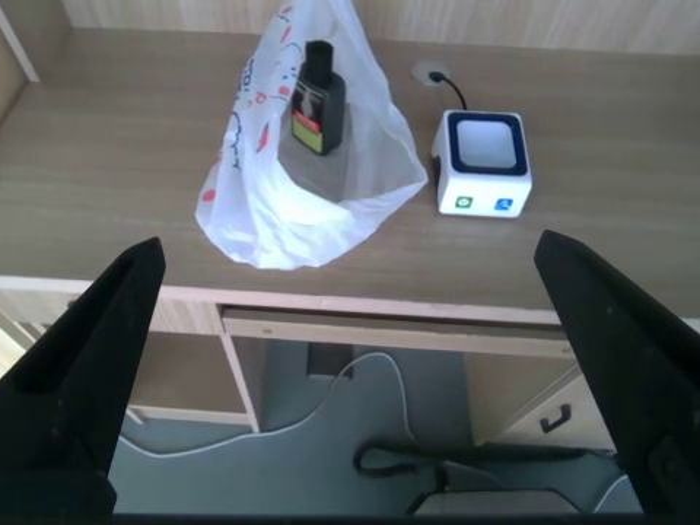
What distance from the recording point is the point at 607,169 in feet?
2.04

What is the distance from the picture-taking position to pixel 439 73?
70.3cm

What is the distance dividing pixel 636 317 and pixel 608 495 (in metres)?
1.17

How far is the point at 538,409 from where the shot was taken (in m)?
0.79

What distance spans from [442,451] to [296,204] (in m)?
0.84

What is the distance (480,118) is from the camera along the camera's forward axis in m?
0.56

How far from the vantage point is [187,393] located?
0.97 metres

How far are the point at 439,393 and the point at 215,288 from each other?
31.58 inches

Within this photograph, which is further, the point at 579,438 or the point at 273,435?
the point at 273,435

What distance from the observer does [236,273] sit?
0.48 metres

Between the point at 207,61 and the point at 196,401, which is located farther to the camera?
the point at 196,401

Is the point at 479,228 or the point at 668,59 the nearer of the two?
the point at 479,228

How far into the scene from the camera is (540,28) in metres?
0.73

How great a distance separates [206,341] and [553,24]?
33.59 inches

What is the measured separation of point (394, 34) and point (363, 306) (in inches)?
18.01

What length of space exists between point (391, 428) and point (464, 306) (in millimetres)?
680

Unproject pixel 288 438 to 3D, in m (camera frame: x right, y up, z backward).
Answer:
(-0.140, -0.384, -1.052)

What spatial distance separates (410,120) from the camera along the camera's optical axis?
64.8 centimetres

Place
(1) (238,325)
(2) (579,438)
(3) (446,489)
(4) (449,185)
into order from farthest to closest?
(3) (446,489) → (2) (579,438) → (1) (238,325) → (4) (449,185)

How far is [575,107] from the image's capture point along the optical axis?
689mm

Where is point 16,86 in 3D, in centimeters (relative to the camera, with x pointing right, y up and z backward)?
(-44.7, 23.6, -61.3)

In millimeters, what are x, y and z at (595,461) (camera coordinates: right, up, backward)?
(517, -425, -1092)

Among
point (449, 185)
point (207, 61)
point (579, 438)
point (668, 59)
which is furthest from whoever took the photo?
point (579, 438)
